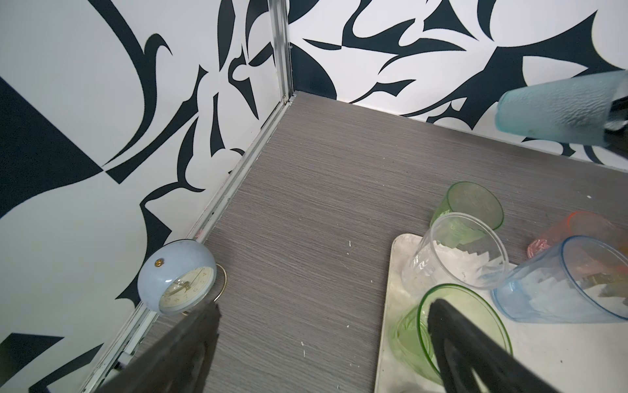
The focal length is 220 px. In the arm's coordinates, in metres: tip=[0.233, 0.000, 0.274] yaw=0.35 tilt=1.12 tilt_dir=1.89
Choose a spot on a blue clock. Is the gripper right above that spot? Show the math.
Blue clock: at (177, 277)
Going straight down, the gripper lands at: (310, 350)
Error right in the image ~ -0.166 m
Error up in the image ~ 0.065 m
Image right, in the arm's axes = (cos(yaw), sin(yaw)) = (cos(0.35), sin(0.35)) = (0.939, 0.343)
Image up, in the arm's axes = (-sin(yaw), cos(yaw)) = (-0.343, 0.939)
Move = error right * image right + error up * image up = -0.166 * (0.939, 0.343) + 0.065 * (-0.343, 0.939) = (-0.178, 0.004) m
New position = tip + move = (0.233, 0.000) + (-0.178, 0.004) = (0.055, 0.004) m
Length of the move = sqrt((-0.178)**2 + 0.004**2) = 0.178 m
Lined up (within 0.02 m)? 0.178 >= 0.02, so no
